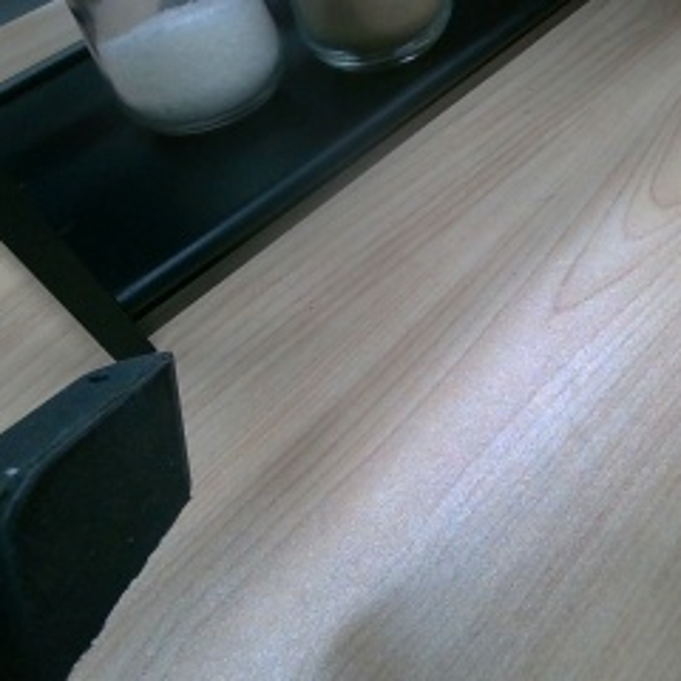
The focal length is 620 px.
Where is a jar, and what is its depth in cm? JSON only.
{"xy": [185, 55], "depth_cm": 20.1}
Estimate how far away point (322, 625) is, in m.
0.115
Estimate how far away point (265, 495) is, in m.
0.135
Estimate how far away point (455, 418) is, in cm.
13.8
